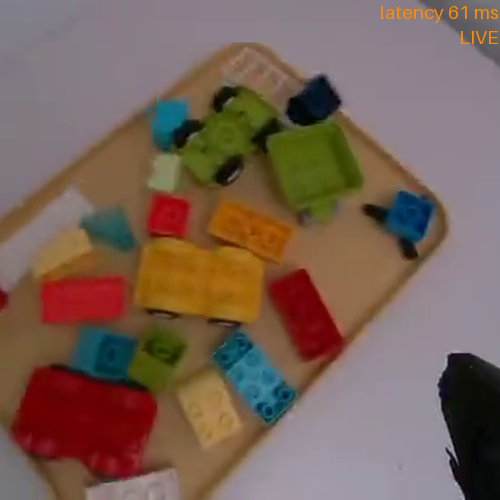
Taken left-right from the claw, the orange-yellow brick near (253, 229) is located 0.037 metres to the right.
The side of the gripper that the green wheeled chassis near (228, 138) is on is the right.
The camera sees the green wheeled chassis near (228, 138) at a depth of 0.417 metres.
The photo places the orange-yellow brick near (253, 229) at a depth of 0.394 metres.
